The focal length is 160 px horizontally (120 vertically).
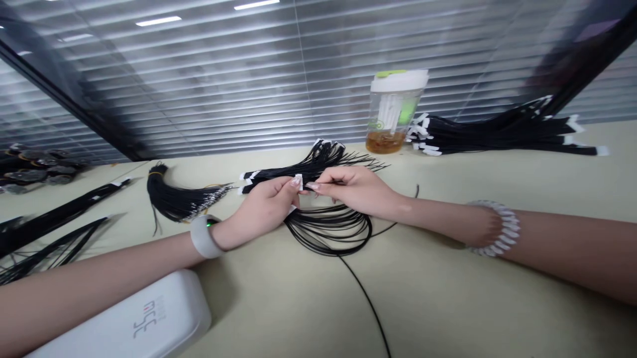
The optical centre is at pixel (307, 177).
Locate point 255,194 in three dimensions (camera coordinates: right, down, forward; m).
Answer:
(-0.060, 0.026, 0.188)

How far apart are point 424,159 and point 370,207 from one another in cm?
23.0

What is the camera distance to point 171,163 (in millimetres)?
450

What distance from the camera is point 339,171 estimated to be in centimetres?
19.7

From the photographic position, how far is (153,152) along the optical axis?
51.6 centimetres

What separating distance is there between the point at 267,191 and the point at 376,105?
0.290 m

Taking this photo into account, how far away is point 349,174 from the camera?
192mm

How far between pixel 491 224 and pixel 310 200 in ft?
0.616

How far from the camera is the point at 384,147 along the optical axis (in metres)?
0.359

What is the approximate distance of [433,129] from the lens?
31.9 cm

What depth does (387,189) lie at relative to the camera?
18.0cm

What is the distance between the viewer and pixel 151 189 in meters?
0.322

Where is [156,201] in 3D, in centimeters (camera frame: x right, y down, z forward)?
(-27.5, 5.8, 29.8)

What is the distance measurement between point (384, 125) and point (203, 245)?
14.52 inches

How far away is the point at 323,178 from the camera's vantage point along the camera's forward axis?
20.7 cm

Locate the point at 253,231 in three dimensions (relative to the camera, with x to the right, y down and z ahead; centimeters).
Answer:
(-5.7, 7.6, 17.2)
